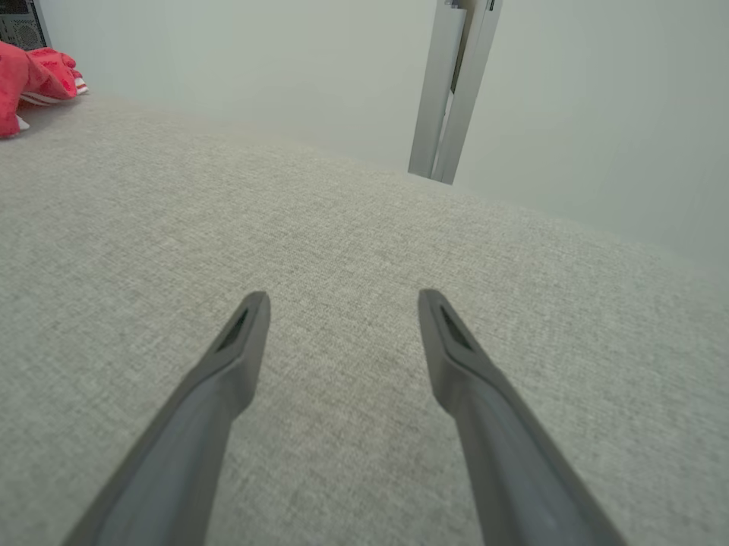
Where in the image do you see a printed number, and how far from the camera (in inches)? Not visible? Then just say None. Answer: None
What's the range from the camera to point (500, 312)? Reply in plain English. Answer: It's about 6.1 inches away.
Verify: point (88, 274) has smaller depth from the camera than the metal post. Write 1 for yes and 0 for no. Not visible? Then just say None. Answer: 1
